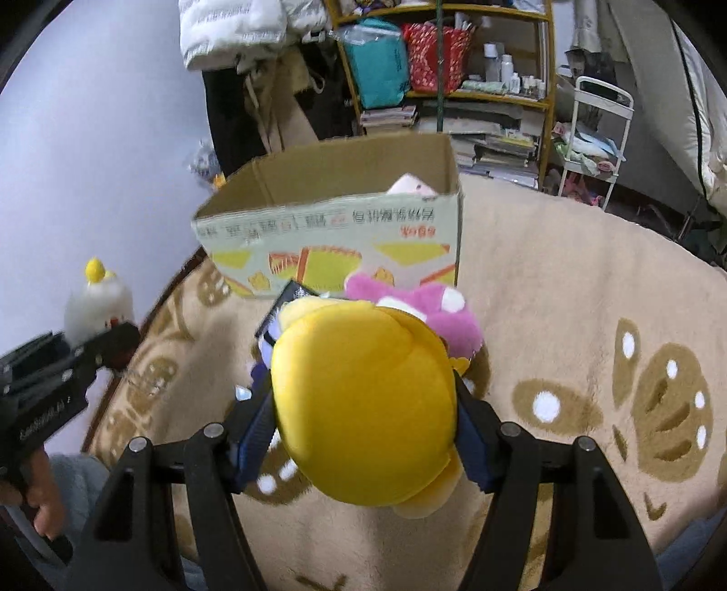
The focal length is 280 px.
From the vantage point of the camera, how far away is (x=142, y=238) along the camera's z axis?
0.801m

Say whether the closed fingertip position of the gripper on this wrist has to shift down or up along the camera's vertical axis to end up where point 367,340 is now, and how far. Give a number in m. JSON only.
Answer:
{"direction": "up", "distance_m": 0.023}

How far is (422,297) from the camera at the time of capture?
0.656 ft

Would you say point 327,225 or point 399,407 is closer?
point 399,407

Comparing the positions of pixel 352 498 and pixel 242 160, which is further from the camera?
pixel 242 160

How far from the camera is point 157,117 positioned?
0.654 metres

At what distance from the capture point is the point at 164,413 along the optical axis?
243mm

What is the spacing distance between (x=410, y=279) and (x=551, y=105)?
2.866ft

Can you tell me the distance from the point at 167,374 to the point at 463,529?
0.356 meters

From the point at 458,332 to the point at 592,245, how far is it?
0.818 feet

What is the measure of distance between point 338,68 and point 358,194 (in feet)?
2.921

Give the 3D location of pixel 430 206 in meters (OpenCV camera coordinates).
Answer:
(0.044, -0.061, 0.169)

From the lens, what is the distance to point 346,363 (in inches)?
3.70

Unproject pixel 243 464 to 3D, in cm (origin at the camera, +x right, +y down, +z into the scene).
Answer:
(-3.3, 4.5, 6.3)

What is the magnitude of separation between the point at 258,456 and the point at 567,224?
399 mm

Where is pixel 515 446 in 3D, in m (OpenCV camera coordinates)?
(0.044, 0.042, 0.064)

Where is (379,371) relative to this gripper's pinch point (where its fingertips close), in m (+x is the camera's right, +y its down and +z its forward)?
(0.005, -0.013, -0.036)

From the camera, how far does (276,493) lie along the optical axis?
0.606 feet

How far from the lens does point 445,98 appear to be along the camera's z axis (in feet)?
2.377

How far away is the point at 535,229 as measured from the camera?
0.289 metres

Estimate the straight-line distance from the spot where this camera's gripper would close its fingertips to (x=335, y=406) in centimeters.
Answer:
4.3

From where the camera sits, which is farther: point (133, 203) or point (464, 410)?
point (133, 203)

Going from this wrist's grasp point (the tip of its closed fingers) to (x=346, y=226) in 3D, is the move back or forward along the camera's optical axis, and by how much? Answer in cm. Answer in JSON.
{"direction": "forward", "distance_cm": 6.6}

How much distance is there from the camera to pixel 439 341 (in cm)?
10.7

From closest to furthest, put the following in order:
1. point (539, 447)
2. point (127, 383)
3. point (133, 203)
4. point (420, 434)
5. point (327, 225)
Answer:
point (539, 447) → point (420, 434) → point (327, 225) → point (127, 383) → point (133, 203)

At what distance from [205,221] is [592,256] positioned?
16.42 inches

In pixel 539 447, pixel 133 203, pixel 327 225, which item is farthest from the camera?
pixel 133 203
